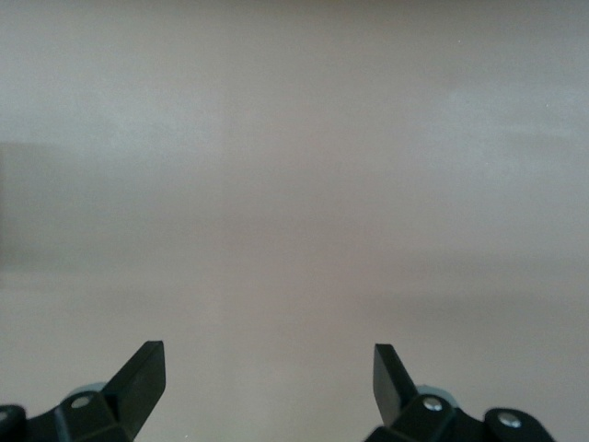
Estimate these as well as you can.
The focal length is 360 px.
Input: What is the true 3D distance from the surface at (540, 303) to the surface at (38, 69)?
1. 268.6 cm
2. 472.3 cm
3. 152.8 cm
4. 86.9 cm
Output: 4
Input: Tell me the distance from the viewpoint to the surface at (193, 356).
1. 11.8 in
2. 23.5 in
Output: 2
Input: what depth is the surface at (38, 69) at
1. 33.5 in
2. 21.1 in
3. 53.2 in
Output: 2
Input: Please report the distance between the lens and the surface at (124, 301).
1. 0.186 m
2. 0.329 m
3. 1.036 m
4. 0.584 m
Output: 4
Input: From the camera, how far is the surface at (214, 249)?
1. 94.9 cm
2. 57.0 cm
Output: 2
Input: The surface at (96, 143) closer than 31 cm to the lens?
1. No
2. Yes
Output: 1
